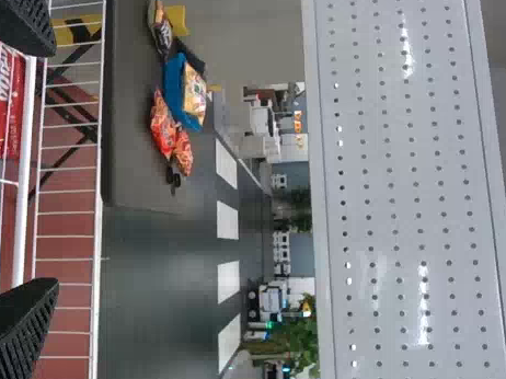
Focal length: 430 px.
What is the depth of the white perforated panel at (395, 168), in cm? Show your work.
True size ≈ 19.0 cm
Endpoints: (310, 173), (501, 162)
Size in the image = √((501 − 310)² + (173 − 162)²) = 191 px
Distance = focal length × true size / size in the image = 430 × 19.0 / 191 = 42.8 cm
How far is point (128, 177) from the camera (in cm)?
130.5
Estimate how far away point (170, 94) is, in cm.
162.7
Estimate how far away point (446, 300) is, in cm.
41.6
